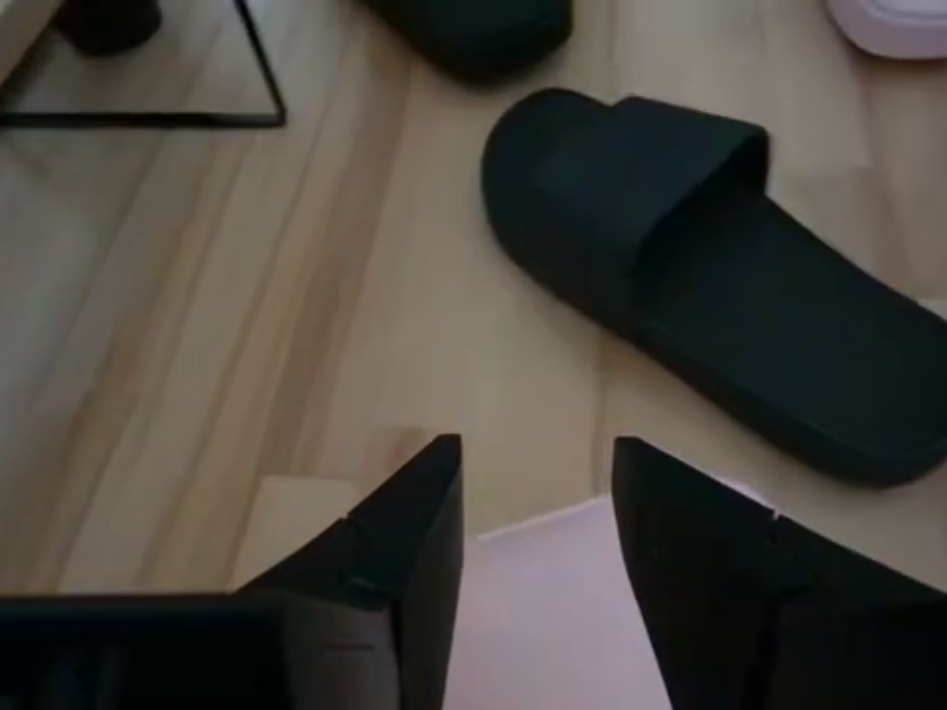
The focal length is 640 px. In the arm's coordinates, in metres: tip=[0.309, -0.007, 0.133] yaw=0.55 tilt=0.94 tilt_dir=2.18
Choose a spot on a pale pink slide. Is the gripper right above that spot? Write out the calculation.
Pale pink slide: pixel (555, 594)
Going straight down, the gripper lands at: (542, 622)
Gap right in the image ≈ 0.006 m
Gap up in the image ≈ 0.009 m
Image right, in the arm's axes = (cos(yaw), sin(yaw)) = (cos(0.55), sin(0.55)) = (0.853, 0.523)
Image up, in the arm's axes = (-sin(yaw), cos(yaw)) = (-0.523, 0.853)
Move = gap right × image right + gap up × image up = 0.006 × (0.853, 0.523) + 0.009 × (-0.523, 0.853) = (0.000, 0.011) m
Goal = tip + move = (0.309, -0.007) + (0.000, 0.011) = (0.309, 0.004) m
Length of the move = √(0.000² + 0.011²) = 0.011 m
Lined up (within 0.02 m)? 0.011 < 0.02, so yes
